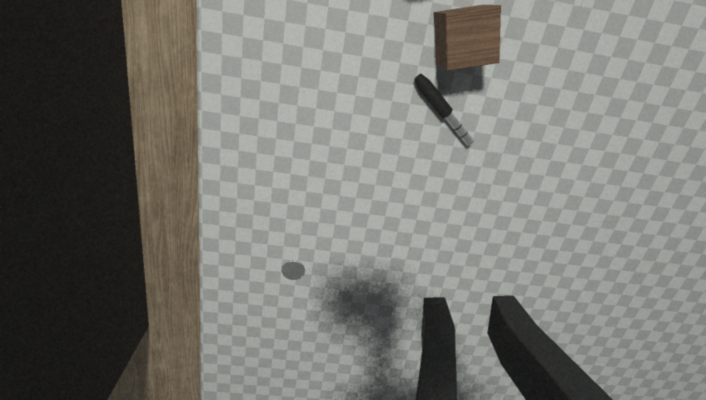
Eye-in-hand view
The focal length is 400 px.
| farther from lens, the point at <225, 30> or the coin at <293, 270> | coin at <293, 270> |
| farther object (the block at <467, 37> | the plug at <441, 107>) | plug |
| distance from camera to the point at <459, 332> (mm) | 384 |
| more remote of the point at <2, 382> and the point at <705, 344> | point at <2, 382> |
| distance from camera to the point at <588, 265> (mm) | 355 |
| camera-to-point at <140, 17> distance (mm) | 827 |
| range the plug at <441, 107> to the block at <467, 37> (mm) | 52 |
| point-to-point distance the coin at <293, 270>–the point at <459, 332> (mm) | 173 |
